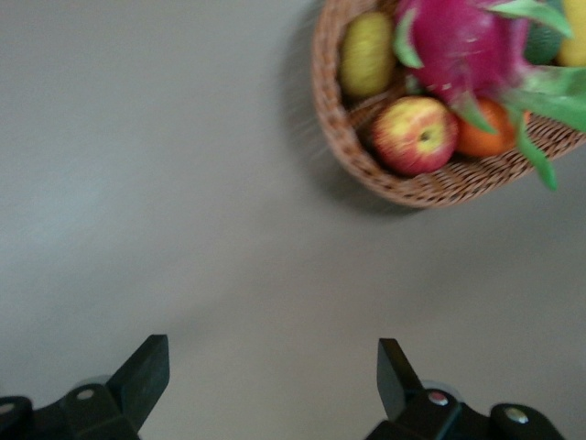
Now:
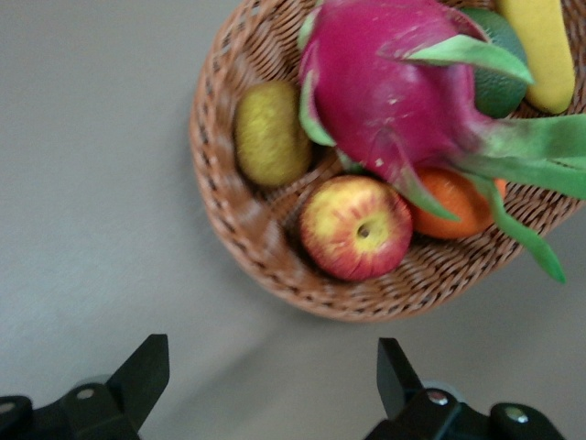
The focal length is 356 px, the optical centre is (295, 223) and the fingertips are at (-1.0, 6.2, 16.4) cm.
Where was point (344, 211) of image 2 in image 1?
[415, 119]
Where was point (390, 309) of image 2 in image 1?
[429, 198]
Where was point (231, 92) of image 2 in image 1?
[341, 16]
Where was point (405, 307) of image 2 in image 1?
[439, 199]
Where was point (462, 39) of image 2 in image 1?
[529, 1]
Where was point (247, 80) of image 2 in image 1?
[351, 10]
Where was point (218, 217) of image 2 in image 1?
[322, 111]
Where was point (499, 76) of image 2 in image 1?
[543, 34]
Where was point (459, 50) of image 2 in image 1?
[526, 8]
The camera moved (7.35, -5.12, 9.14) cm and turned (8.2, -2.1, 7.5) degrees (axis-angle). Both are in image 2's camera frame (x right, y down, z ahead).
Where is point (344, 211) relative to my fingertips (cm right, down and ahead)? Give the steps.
In image 1: (415, 119)
Lens distortion: small
Without the rotation = (415, 119) rotated by (-8.2, 2.1, -7.5) degrees = (414, 156)
Shift in x = 414 - 344 = 70 px
Pixels from centre = 414 - 295 = 119 px
Depth = (focal length · move right - pixels from centre · move ahead) / shift = (356 · 7.35 - 119 · 9.14) / 70 = (2616.6 - 1087.66) / 70 = 1528.94 / 70 = 21.8 cm
Right of the camera = (x - centre x) · depth / focal length = (344 - 295) · 21.8 / 356 = 3.0 cm
Down from the camera = (y - centre y) · depth / focal length = (211 - 223) · 21.8 / 356 = -0.7 cm
Offset = (right, down, depth) - fingertips = (3.0, -0.7, 21.8) - (-1.0, 6.2, 16.4) = (4.0, -6.9, 5.4) cm
Would the fingertips close on that exact spot? no
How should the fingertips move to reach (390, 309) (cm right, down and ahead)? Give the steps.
In image 1: (429, 198)
Lens distortion: small
Without the rotation = (429, 198) rotated by (-8.2, 2.1, -7.5) degrees = (442, 231)
Shift in y = 231 - 309 = -78 px
Pixels from centre = 231 - 223 = 8 px
Depth = (focal length · move down - pixels from centre · move ahead) / shift = (356 · (-5.12) - 8 · 9.14) / (-78) = (-1822.72 - 73.12) / (-78) = -1895.84 / (-78) = 24.3 cm
Right of the camera = (x - centre x) · depth / focal length = (390 - 295) · 24.3 / 356 = 6.5 cm
Down from the camera = (y - centre y) · depth / focal length = (309 - 223) · 24.3 / 356 = 5.9 cm
Offset = (right, down, depth) - fingertips = (6.5, 5.9, 24.3) - (-1.0, 6.2, 16.4) = (7.5, -0.3, 7.9) cm
Would the fingertips close on that exact spot? no
